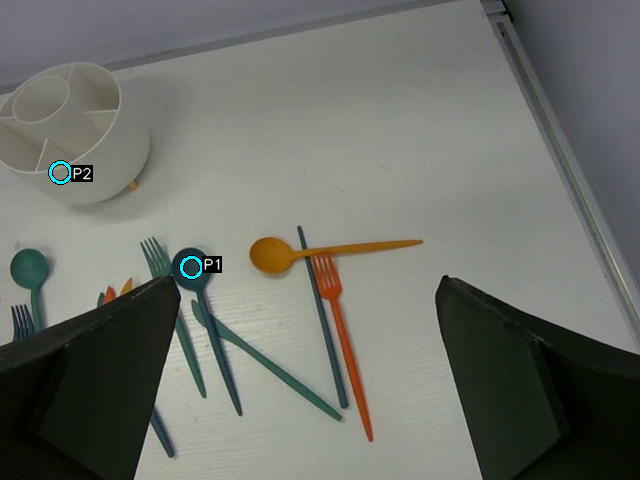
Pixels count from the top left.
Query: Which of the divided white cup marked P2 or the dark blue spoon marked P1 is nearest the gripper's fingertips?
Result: the dark blue spoon
